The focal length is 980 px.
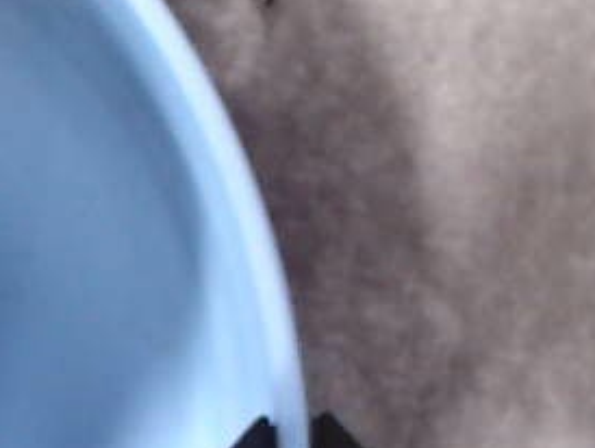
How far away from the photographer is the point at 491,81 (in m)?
0.134

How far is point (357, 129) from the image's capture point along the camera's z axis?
140 mm

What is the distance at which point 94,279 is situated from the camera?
0.484ft

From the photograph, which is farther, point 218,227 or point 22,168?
point 22,168

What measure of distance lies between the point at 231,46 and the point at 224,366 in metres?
0.047

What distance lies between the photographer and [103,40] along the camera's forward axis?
13.6 centimetres

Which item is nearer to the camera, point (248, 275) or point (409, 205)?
point (248, 275)

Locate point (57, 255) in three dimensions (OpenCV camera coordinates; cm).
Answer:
(-3.7, 0.5, 15.0)

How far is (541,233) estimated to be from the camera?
0.132m

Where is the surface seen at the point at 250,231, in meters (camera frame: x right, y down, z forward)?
(-0.005, 0.001, 0.109)

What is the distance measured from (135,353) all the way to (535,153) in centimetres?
6.4

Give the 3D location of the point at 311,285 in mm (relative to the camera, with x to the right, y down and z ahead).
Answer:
(2, 9, 142)

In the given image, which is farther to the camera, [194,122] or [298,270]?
[298,270]

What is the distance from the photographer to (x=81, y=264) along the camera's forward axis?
148mm

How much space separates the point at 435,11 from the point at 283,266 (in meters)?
0.042

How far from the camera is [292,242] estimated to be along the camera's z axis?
0.469 ft

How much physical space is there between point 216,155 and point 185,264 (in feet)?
0.105

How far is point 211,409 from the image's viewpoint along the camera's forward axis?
13.8 cm

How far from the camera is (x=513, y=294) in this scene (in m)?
0.133

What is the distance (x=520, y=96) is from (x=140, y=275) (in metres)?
0.060
